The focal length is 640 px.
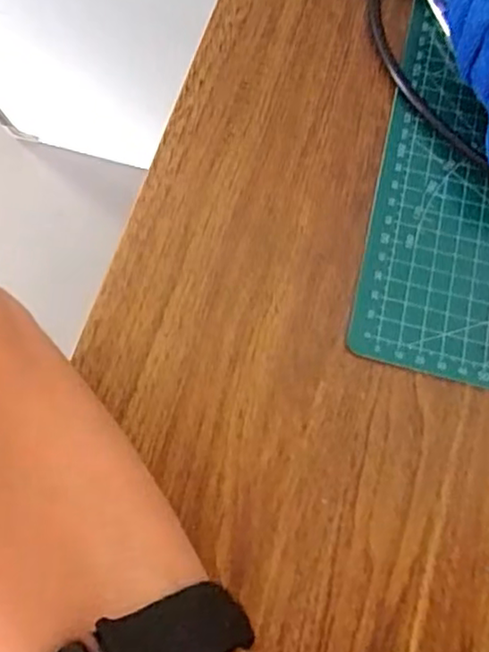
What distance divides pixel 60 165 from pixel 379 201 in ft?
3.09

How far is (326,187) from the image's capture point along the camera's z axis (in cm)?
31.9

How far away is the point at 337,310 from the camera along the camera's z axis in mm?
305

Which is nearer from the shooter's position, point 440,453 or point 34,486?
point 34,486

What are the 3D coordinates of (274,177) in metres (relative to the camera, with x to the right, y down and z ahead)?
(0.015, -0.077, 0.319)

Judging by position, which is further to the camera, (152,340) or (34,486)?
(152,340)

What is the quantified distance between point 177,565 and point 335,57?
265 mm

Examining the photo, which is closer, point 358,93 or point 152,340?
point 152,340

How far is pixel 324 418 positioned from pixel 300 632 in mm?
85

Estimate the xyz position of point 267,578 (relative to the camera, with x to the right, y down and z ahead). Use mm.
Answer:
(10, 103, 282)

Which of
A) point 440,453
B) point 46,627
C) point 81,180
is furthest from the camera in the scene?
point 81,180

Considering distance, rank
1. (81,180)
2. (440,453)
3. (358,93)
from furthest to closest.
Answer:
(81,180), (358,93), (440,453)

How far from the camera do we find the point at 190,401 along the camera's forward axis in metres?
0.29

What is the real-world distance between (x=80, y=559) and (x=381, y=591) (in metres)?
0.14

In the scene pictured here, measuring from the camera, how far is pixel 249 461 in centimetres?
29.1

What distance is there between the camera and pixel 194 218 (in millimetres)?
314

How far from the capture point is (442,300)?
308 millimetres

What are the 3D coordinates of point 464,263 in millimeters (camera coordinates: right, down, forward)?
(108, -32, 313)

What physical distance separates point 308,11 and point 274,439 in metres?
0.23

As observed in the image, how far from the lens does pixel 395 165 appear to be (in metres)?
0.32

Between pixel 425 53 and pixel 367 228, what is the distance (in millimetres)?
109

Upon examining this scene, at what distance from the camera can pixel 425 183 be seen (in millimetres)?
319

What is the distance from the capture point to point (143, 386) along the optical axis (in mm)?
295
